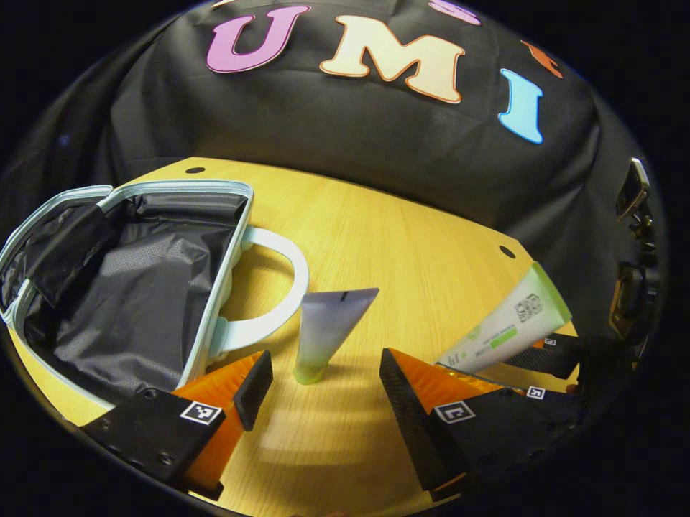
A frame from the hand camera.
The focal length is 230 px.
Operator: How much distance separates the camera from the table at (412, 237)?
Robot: Approx. 0.424 m
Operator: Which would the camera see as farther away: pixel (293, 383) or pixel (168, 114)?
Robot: Pixel (168, 114)
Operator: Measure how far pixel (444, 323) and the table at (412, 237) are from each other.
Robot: Approx. 0.210 m
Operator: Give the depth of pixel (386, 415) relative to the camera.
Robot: Approx. 0.162 m
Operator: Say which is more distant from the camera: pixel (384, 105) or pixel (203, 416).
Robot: Pixel (384, 105)
